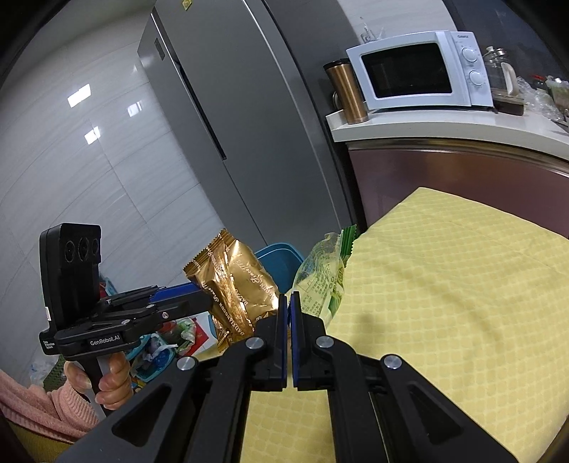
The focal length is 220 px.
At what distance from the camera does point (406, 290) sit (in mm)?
195

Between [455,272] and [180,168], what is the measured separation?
4.567 ft

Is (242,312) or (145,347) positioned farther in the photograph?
(145,347)

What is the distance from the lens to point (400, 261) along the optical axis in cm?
22.4

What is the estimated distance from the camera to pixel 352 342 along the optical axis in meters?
0.180

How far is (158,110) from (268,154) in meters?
0.928

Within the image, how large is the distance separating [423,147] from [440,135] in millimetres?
64

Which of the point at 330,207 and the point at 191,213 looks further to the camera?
the point at 191,213

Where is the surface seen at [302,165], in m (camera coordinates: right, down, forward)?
(0.052, -0.247, 0.628)

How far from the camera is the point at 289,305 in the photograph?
0.363 ft

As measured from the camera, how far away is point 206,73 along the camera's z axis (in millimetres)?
578

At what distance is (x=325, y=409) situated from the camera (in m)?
0.139

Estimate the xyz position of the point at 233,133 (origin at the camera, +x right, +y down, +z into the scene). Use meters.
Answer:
(-0.200, -0.432, 0.734)

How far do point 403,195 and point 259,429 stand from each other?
637 mm

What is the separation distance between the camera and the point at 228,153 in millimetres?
847

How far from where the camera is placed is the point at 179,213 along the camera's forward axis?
1.239 metres

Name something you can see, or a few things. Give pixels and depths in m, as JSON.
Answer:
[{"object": "green wrapper", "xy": [324, 275], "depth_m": 0.114}]
